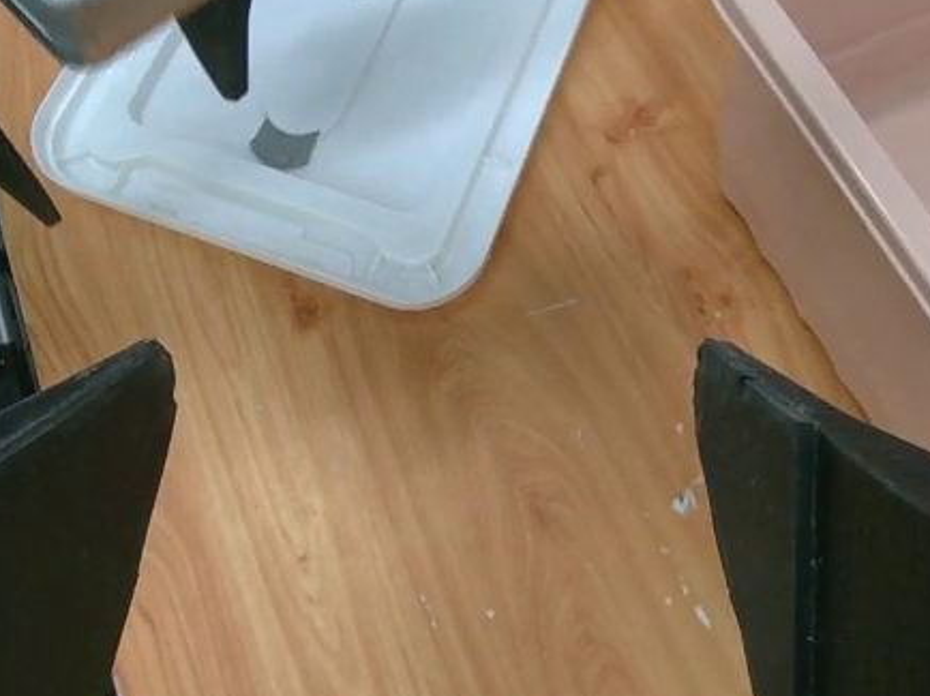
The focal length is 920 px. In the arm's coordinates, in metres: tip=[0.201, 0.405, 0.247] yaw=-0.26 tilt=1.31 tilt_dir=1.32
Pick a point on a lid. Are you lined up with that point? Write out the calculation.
Lid: pixel (341, 174)
Spot straight below the gripper: (477, 544)
Offset right in the picture ≈ -0.060 m
Offset up in the picture ≈ 0.158 m
Picture right, in the arm's axes = (cos(yaw), sin(yaw)) = (cos(-0.26), sin(-0.26)) = (0.966, -0.257)
Picture up, in the arm's axes = (-sin(yaw), cos(yaw)) = (0.257, 0.966)
Move = offset right * picture right + offset up * picture up = -0.060 * (0.966, -0.257) + 0.158 * (0.257, 0.966) = (-0.017, 0.168) m
Target = tip + move = (0.201, 0.405) + (-0.017, 0.168) = (0.184, 0.573) m
Length of the move = sqrt((-0.017)^2 + 0.168^2) = 0.169 m
Lined up (within 0.02 m)? 0.169 >= 0.02, so no
